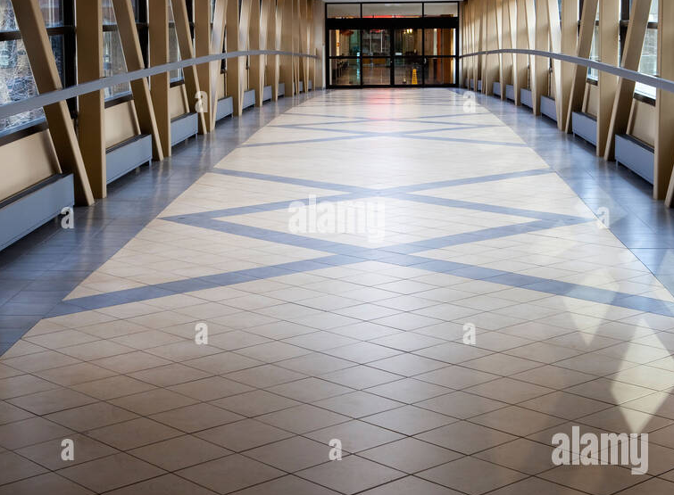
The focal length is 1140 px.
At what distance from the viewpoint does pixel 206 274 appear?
7.13 meters

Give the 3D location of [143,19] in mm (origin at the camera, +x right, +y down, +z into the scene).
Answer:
(-2243, -2646, 13187)

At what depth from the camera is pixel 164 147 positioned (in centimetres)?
1324

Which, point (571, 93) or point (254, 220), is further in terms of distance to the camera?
point (571, 93)

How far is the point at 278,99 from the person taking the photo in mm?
25508

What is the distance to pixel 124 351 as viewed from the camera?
213 inches

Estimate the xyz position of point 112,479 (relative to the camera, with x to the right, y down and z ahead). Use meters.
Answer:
(-0.76, 0.79, 3.86)

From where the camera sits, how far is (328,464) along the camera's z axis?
13.1 ft

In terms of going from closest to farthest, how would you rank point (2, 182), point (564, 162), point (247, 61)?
point (2, 182) < point (564, 162) < point (247, 61)

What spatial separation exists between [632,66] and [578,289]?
5.63m

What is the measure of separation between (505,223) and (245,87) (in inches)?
500

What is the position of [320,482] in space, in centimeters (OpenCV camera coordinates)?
(-5, 80, 383)

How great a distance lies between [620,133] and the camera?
12.2m

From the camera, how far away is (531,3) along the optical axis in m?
20.1

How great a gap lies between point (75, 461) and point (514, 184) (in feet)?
24.7

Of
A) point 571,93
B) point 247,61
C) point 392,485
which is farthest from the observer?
point 247,61

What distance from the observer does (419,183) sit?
36.7 ft

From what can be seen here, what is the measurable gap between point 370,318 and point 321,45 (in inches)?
1225

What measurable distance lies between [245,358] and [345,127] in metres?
12.8

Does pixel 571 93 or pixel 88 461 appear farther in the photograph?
pixel 571 93

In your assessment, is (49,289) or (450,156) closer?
(49,289)

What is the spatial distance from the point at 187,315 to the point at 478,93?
24088 millimetres

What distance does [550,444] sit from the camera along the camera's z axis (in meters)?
4.15
